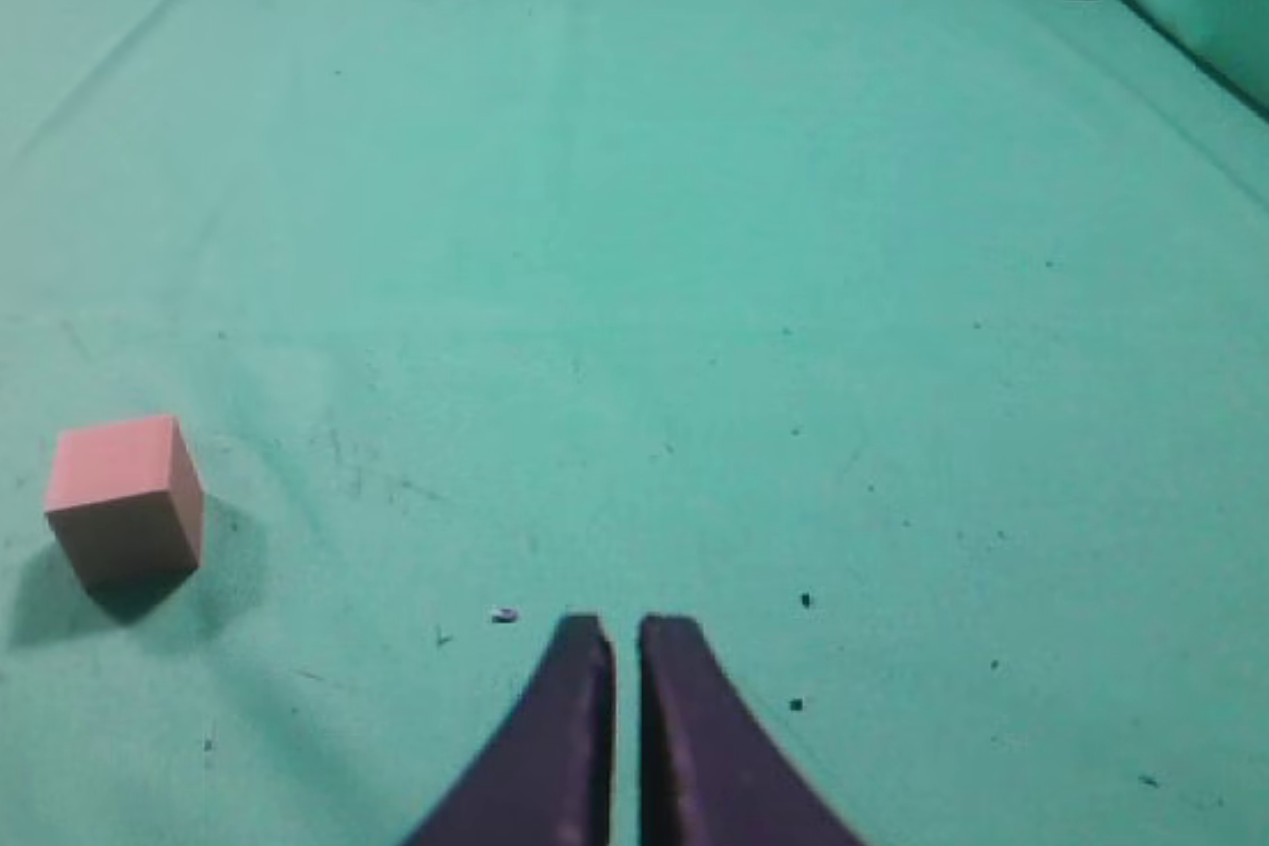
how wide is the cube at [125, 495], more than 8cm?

No.

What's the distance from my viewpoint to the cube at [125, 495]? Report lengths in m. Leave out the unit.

0.281

